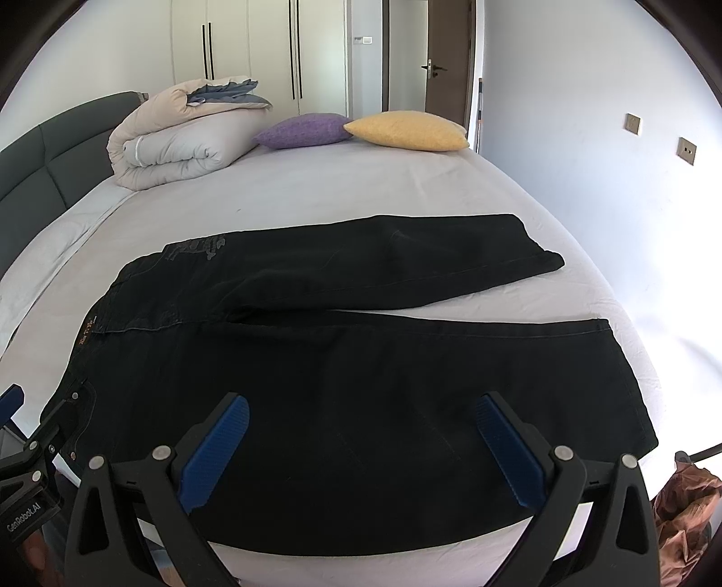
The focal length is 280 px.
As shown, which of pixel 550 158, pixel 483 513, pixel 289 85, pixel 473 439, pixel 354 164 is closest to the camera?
pixel 483 513

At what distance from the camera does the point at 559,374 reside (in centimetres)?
23.7

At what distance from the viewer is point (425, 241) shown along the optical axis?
1.325ft

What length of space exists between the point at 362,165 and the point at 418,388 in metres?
0.693

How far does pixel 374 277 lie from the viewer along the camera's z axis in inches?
13.49

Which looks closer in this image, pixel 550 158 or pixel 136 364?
pixel 136 364

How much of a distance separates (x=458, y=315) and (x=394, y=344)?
0.283 feet

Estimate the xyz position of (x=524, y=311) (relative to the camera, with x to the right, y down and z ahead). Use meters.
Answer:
(0.192, -0.002, 0.299)

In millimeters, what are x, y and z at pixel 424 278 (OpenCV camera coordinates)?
(73, -42, 338)

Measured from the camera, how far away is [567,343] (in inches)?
10.38

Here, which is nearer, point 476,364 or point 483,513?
point 483,513

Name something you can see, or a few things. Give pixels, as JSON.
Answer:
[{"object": "brown bag", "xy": [686, 501]}]

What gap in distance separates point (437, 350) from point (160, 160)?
126.6 cm

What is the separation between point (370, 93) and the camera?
2639 mm

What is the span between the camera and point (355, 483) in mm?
180

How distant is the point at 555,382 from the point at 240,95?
1583mm

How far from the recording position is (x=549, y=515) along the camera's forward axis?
39 millimetres

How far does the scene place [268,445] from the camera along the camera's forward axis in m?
0.200
